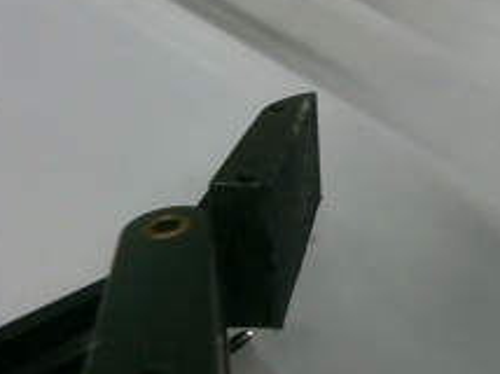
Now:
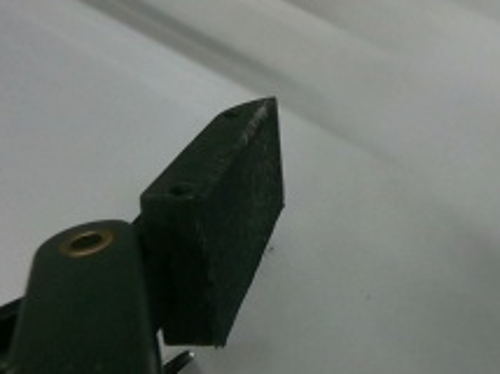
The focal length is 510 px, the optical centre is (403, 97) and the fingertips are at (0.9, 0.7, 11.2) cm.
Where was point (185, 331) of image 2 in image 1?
[246, 313]
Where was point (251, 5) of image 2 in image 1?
out of view
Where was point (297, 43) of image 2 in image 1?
[352, 32]
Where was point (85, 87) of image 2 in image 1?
[148, 69]
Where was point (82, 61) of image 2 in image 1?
[146, 44]
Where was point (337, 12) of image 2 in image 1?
[391, 4]
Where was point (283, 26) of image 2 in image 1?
[338, 16]
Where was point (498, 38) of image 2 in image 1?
out of view
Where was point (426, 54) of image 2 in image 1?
[477, 48]
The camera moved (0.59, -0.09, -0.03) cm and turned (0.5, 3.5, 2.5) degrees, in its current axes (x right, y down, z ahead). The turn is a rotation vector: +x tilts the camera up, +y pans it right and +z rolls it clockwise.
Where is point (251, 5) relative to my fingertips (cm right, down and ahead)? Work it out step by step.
Match in image 1: out of view, so can't triangulate
Depth ≈ 15.8 cm
Right of the camera = (x - centre x) · depth / focal length = (251 - 403) · 15.8 / 510 = -4.7 cm
Down from the camera = (y - centre y) · depth / focal length = (5 - 97) · 15.8 / 510 = -2.9 cm
From the fingertips = (right, down, depth) - fingertips = (-4.7, -2.9, 15.8) - (0.9, 0.7, 11.2) = (-5.6, -3.6, 4.6) cm
Between the fingers? no
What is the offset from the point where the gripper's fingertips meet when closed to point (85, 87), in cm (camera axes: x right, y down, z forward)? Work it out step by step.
Match in image 1: (148, 69)
Lens distortion: small
Corrected for the turn = (148, 69) rotated by (-0.5, -3.5, -2.5) degrees = (107, 85)
Shift in x = 107 - 85 = 22 px
Pixels from centre = 107 - 403 = -296 px
Depth = (focal length · move right - pixels from centre · move ahead) / shift = (510 · 0.59 - (-296) · (-0.03)) / 22 = (300.9 - 8.88) / 22 = 292.02 / 22 = 13.3 cm
Right of the camera = (x - centre x) · depth / focal length = (85 - 403) · 13.3 / 510 = -8.3 cm
Down from the camera = (y - centre y) · depth / focal length = (87 - 97) · 13.3 / 510 = -0.3 cm
From the fingertips = (right, down, depth) - fingertips = (-8.3, -0.3, 13.3) - (0.9, 0.7, 11.2) = (-9.2, -1.0, 2.1) cm
Between the fingers? no
